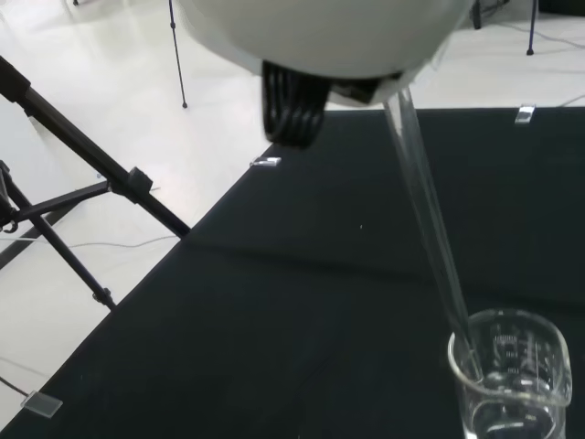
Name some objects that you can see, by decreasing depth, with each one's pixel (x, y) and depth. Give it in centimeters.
black tripod: [135, 186]; 69.4 cm
clear glass beaker: [524, 389]; 38.5 cm

